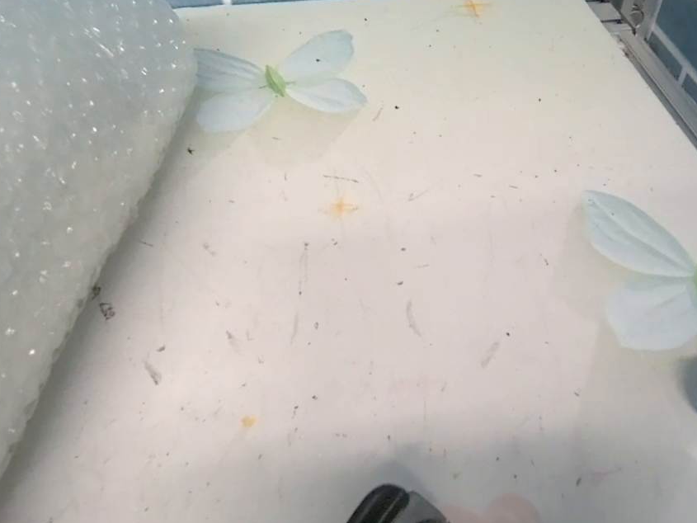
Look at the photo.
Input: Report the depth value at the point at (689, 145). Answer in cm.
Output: It's about 27.9 cm away.
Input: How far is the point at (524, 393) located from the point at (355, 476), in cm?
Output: Just about 6.6 cm.
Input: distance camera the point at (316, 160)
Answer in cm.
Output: It's 28.2 cm away.
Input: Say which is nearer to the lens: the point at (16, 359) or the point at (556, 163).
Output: The point at (16, 359).
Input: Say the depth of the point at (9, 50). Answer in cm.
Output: Maybe 20.4 cm.
